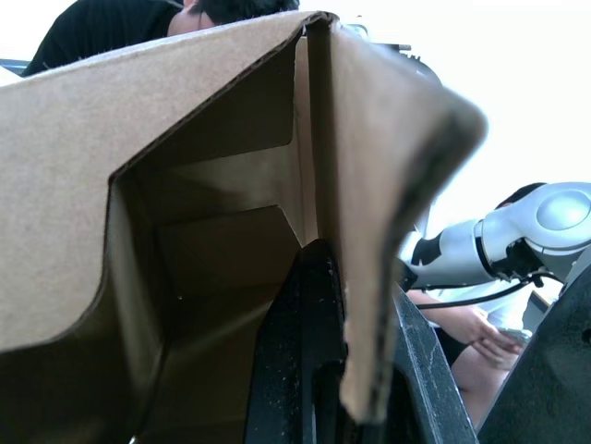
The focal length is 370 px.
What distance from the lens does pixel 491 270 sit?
32.9 cm

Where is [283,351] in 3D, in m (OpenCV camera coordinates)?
(-0.002, 0.022, 0.062)

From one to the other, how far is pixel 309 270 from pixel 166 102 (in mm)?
42

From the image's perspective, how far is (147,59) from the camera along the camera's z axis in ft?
0.17

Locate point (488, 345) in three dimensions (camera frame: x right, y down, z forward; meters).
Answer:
(0.442, 0.283, 0.821)

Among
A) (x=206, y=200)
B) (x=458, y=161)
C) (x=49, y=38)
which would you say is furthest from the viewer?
(x=49, y=38)

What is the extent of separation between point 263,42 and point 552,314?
0.29 m

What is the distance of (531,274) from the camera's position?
312mm

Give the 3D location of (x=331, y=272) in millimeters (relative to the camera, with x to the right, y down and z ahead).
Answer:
(7, 11, 75)

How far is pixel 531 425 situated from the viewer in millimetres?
239

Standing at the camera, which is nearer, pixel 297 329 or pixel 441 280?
pixel 297 329

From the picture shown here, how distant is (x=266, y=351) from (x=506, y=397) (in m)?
0.28

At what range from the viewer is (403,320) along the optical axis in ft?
0.22

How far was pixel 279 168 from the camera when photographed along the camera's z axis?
0.14 metres

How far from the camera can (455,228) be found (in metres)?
0.36

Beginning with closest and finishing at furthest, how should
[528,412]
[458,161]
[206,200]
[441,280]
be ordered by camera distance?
[458,161] → [206,200] → [528,412] → [441,280]

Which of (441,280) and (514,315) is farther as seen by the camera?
(514,315)

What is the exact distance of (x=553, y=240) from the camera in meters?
0.29

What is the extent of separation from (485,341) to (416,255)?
58.6 centimetres

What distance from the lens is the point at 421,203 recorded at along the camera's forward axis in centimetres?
5.3

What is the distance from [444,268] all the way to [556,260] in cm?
9.4

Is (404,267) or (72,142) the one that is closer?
(72,142)
